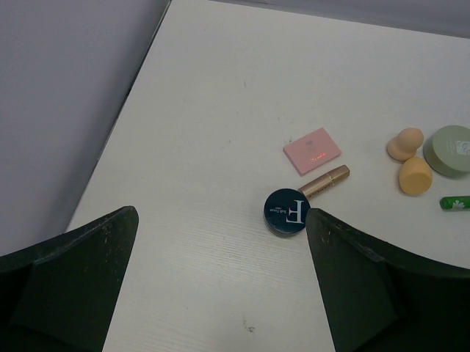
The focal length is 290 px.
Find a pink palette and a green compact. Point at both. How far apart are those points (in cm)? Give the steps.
Pink palette: at (307, 153), depth ≈ 43.4 cm
Green compact: at (446, 150), depth ≈ 40.5 cm
Offset across the image ≈ 19.2 cm
Depth offset = 43.4 - 40.5 = 2.9 cm
Straight-line distance = √(offset across the image² + depth offset²) = √(19.2² + 2.9²) = 19.4 cm
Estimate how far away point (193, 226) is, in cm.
40.7
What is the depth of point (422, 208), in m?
0.403
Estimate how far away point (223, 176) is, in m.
0.433
